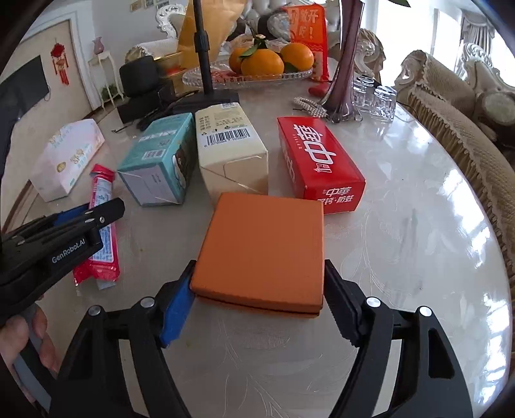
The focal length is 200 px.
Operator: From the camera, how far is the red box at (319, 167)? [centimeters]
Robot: 12.9 cm
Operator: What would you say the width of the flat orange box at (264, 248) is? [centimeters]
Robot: 6.5 cm
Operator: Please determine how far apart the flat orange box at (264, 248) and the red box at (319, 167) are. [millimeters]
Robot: 68 mm
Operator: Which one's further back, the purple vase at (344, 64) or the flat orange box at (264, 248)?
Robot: the purple vase
